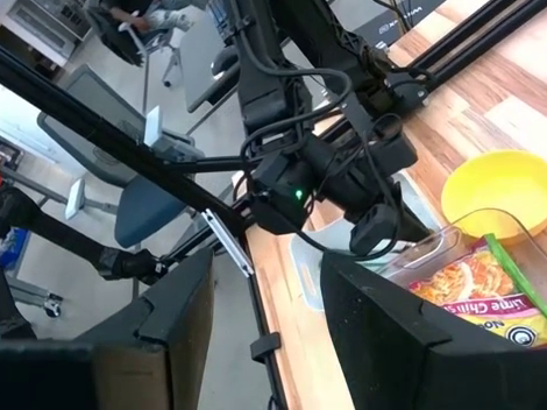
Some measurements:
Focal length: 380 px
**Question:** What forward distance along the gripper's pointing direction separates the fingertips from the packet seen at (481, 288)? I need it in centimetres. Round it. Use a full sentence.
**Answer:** The approach-axis offset between the TCP and the packet seen at (481, 288) is 22 cm.

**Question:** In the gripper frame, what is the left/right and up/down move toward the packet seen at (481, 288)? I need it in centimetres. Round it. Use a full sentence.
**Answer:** The gripper should go 23 cm to the right and 15 cm down.

